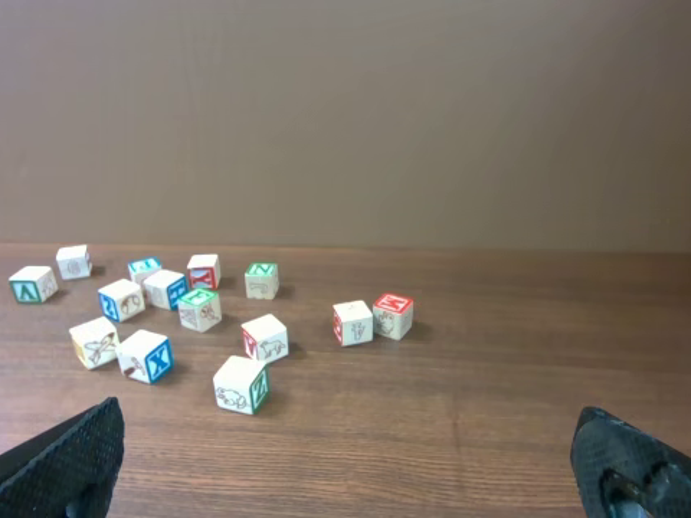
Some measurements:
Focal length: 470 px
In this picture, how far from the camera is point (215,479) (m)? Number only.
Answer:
0.301
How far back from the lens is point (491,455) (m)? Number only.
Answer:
0.317
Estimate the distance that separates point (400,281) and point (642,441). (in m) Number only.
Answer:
0.470
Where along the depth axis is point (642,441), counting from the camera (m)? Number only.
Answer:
0.076
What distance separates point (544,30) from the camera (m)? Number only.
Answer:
0.513
